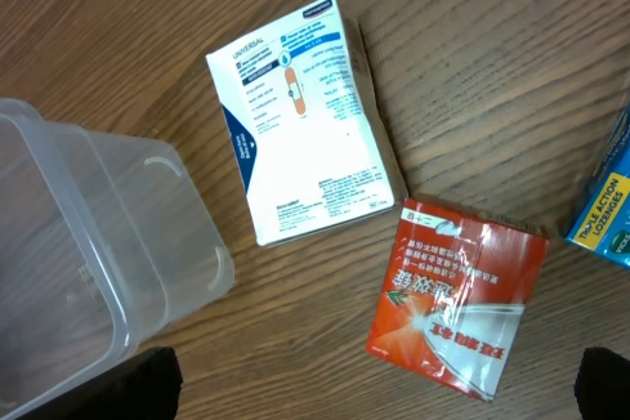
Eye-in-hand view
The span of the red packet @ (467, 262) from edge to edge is 68 millimetres.
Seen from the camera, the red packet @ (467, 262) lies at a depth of 202 millimetres.
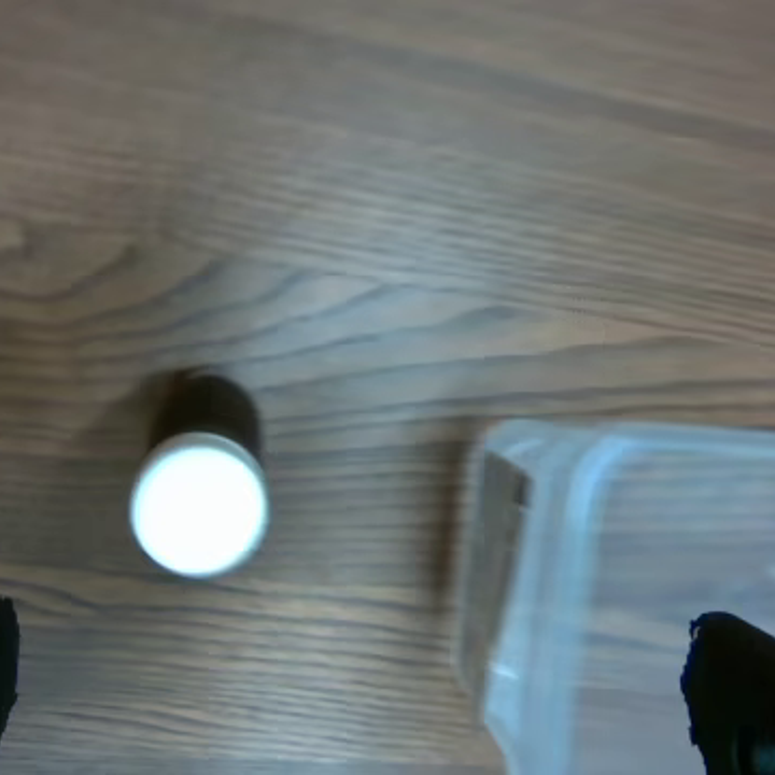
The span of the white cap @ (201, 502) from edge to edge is 29 millimetres.
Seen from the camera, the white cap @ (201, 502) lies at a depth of 153 millimetres.
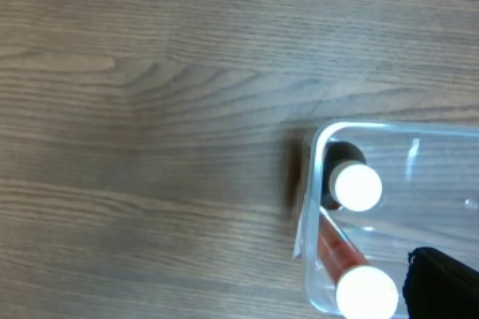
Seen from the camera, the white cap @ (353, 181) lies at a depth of 277 millimetres.
